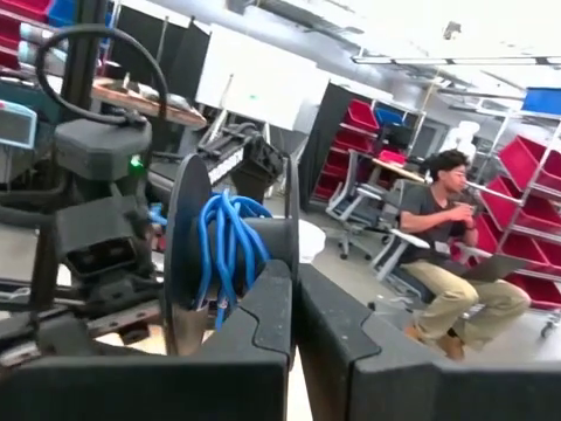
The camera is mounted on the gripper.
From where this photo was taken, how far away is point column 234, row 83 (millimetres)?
4872 mm
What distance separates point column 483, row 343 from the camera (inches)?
92.6 in
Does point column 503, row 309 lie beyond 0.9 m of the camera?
Yep
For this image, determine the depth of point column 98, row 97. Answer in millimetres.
2145 mm
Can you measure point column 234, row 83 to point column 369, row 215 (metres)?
2.470 m
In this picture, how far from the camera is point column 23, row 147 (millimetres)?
2043 mm
